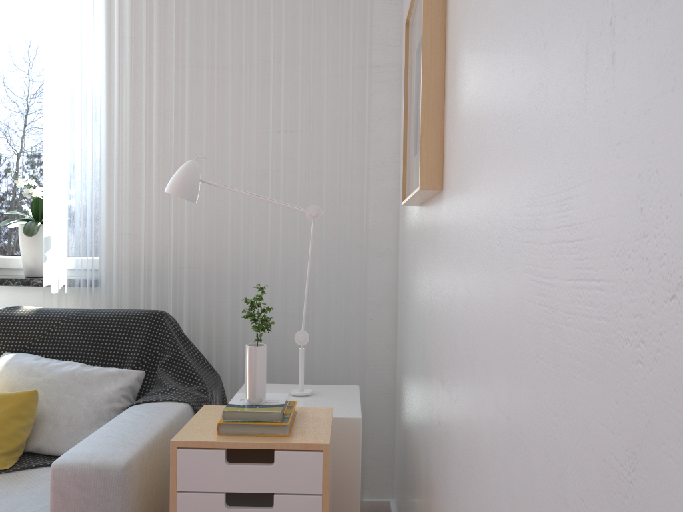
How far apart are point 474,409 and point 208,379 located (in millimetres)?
1366

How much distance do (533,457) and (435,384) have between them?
694mm

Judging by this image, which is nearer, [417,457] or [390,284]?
[417,457]

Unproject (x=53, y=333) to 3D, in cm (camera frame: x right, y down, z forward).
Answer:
(-99, 23, 203)

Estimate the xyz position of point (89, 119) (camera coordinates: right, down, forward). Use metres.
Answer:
(-0.99, -0.57, 2.32)

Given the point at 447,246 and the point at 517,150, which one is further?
the point at 447,246

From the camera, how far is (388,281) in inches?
93.7

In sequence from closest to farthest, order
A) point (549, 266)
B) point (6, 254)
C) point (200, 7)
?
point (549, 266) < point (200, 7) < point (6, 254)

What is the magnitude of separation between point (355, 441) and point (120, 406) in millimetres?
718

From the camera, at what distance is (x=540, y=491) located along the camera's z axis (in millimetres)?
597

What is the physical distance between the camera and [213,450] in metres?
1.29

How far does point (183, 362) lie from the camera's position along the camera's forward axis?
1.99 m

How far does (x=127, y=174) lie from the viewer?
7.58ft

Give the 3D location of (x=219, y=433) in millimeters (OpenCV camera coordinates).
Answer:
(-275, 377, 1337)

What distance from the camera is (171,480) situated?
1292 mm

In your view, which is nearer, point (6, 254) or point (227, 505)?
point (227, 505)

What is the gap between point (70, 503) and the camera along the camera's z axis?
126 cm

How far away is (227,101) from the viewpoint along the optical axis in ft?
7.53

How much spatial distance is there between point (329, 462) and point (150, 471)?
457 millimetres

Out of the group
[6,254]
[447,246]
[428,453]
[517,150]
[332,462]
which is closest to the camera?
[517,150]

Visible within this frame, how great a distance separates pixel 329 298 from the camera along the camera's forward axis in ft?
7.57

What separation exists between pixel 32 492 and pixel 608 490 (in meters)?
1.46

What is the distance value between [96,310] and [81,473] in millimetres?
939
